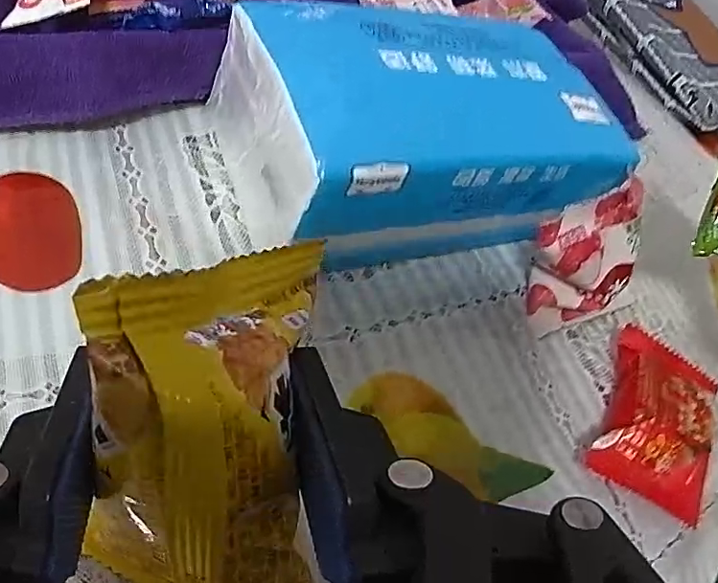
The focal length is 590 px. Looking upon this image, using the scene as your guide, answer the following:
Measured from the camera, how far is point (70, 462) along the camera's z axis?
0.256 ft

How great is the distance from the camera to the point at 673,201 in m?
0.32

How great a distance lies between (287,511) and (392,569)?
34 mm

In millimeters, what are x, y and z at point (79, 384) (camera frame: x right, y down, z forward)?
(-47, 17, 93)

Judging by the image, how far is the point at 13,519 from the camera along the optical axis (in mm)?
67

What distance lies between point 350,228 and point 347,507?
0.363 ft

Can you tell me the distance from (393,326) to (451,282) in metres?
0.03

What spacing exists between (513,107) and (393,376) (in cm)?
10.0

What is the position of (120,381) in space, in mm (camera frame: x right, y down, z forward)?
(-37, 15, 87)

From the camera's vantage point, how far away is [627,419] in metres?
0.19

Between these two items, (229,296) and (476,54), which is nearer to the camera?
(229,296)

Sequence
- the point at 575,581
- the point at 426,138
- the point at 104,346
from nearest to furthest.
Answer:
1. the point at 575,581
2. the point at 104,346
3. the point at 426,138

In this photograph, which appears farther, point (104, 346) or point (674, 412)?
point (674, 412)

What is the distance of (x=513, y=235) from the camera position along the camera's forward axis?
0.774 feet

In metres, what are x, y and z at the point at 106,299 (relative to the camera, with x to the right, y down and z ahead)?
(-0.041, 0.002, 0.092)

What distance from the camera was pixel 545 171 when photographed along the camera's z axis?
0.20 meters

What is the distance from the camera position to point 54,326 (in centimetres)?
15.6

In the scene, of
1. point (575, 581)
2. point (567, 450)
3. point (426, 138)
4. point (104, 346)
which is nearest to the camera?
point (575, 581)

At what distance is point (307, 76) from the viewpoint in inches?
6.56

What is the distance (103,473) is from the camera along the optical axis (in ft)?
0.30

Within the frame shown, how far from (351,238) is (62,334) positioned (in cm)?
9.2

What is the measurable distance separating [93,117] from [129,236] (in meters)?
0.05

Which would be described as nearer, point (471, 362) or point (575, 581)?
point (575, 581)
